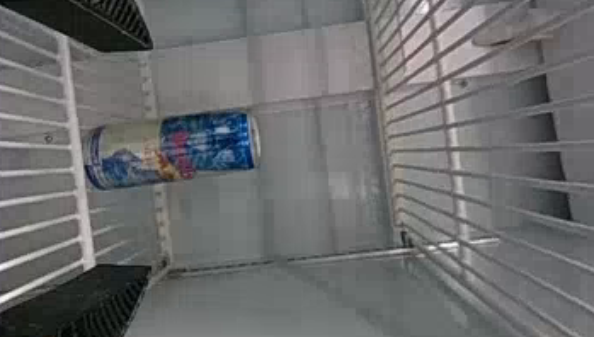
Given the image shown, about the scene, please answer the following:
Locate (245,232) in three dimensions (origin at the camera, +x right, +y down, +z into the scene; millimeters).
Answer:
(-63, 78, 456)

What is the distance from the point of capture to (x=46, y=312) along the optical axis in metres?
0.117

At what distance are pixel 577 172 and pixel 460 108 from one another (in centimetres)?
14.2

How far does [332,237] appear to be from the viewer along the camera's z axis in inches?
18.10

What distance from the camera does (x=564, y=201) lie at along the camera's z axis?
454 millimetres

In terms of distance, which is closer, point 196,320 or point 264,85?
point 196,320

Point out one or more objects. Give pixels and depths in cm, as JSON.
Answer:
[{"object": "can", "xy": [172, 150], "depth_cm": 27.4}]

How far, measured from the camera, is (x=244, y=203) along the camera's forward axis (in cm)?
45.6

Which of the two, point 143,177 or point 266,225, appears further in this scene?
point 266,225

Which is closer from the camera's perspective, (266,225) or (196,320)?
(196,320)

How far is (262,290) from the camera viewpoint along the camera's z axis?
35.4cm

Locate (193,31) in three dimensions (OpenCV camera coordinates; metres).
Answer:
(-0.130, -0.172, 0.452)

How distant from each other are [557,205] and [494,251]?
133 mm

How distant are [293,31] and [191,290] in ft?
1.027

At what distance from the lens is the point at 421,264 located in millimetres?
379

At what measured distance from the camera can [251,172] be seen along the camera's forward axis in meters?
0.455

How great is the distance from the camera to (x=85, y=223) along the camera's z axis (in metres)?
0.269

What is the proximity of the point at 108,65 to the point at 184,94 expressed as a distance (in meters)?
0.093
